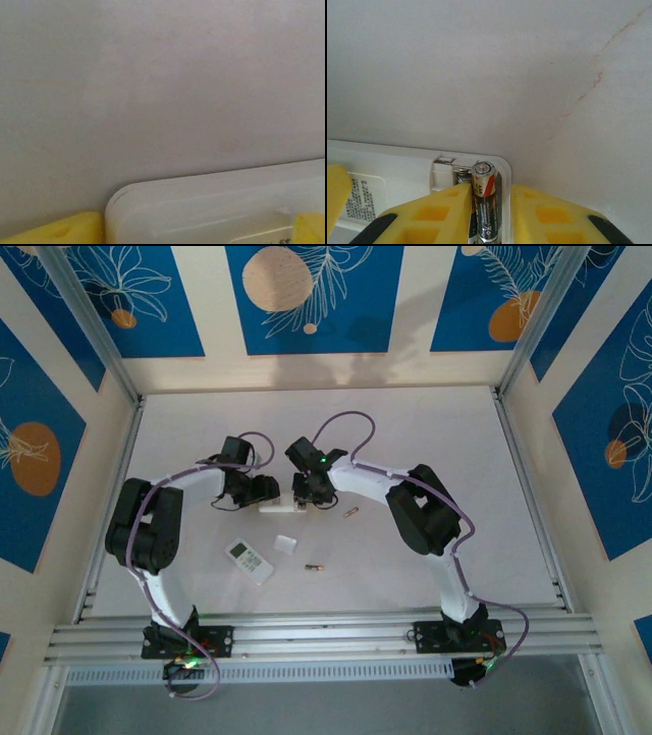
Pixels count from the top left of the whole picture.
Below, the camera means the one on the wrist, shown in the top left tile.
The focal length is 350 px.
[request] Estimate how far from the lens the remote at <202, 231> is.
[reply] 8.9 centimeters
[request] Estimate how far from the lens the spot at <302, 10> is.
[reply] 9.9 centimeters
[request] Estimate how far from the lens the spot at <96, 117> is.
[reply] 8.7 centimeters
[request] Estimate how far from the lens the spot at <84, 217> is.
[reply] 9.0 centimeters
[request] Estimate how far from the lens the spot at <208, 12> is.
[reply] 9.0 centimeters
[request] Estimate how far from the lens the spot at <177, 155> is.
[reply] 9.7 centimeters
